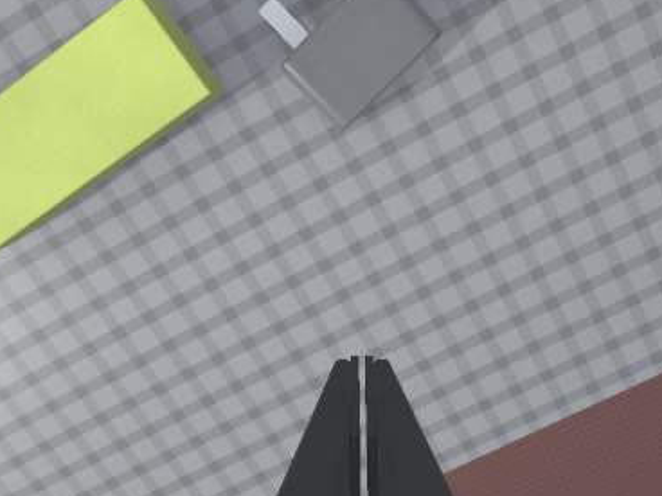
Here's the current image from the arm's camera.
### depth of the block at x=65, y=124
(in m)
0.17 m

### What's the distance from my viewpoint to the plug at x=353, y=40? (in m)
0.16 m

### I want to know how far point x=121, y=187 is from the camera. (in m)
0.20 m

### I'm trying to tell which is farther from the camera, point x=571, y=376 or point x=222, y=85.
Point x=571, y=376

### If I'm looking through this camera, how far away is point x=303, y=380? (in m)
0.21 m

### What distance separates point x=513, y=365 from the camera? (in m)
0.21 m

